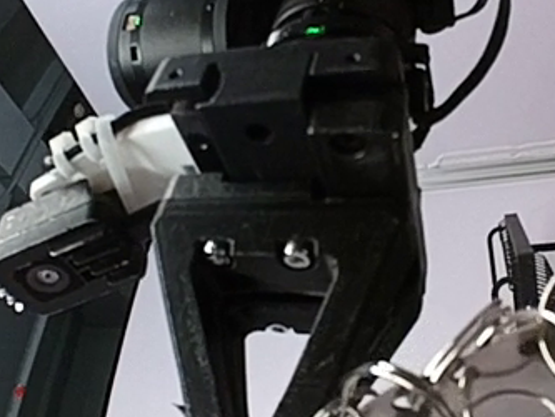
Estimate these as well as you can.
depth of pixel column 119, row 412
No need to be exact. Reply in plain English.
The range from the camera to pixel column 119, row 412 is 93 centimetres.
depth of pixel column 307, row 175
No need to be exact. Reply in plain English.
The range from the camera to pixel column 307, row 175 is 13 centimetres.
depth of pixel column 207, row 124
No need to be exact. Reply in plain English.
The range from the camera to pixel column 207, row 124 is 13 centimetres.
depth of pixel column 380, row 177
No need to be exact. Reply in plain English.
The range from the camera to pixel column 380, row 177 is 12 centimetres.
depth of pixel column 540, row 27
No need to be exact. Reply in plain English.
The range from the camera to pixel column 540, row 27 is 73 centimetres.
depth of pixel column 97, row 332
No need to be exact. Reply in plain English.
The range from the camera to pixel column 97, row 332 is 329 centimetres.
